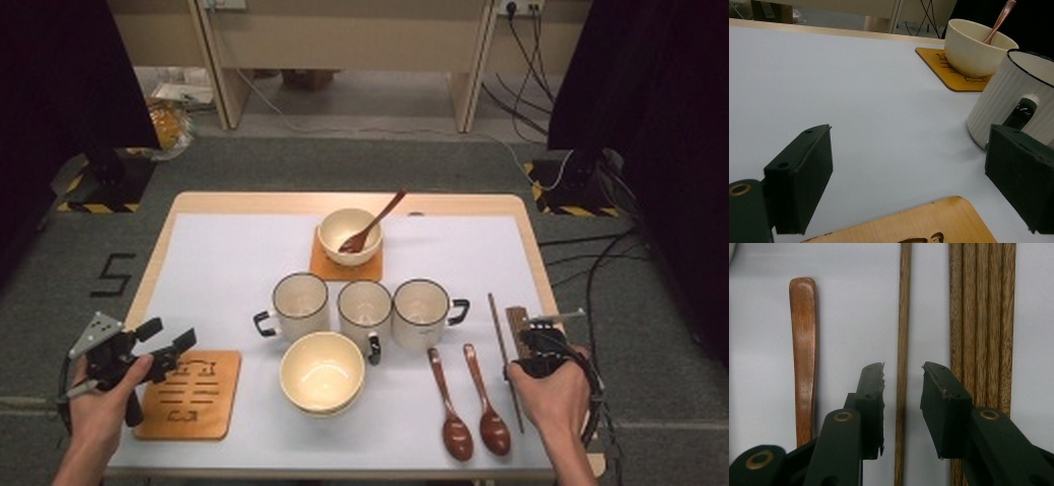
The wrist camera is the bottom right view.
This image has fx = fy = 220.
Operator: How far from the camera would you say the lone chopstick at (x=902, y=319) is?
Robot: 4.9 inches
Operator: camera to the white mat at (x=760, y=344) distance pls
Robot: 5.2 inches
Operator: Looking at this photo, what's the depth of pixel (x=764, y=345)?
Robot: 5.2 inches
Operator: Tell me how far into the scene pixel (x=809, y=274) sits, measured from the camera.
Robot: 5.2 inches
